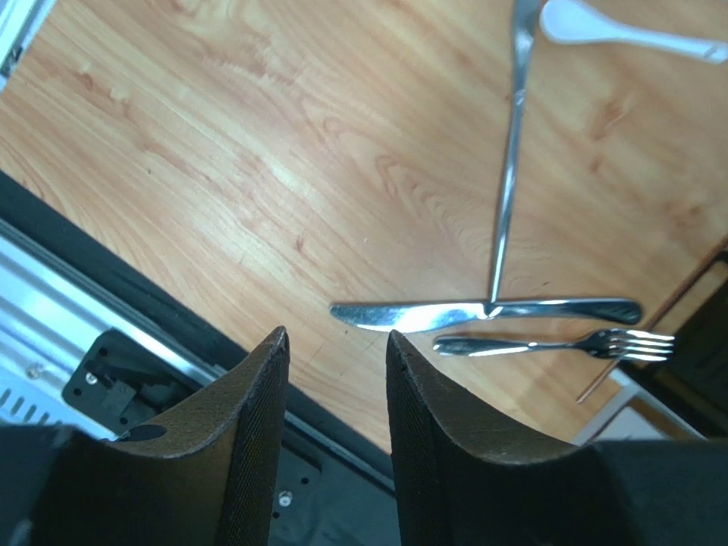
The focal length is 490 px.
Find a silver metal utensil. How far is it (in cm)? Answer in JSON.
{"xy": [610, 343], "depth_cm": 36.1}
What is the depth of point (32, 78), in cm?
32.2
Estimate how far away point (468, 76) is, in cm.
31.8
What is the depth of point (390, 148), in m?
0.330
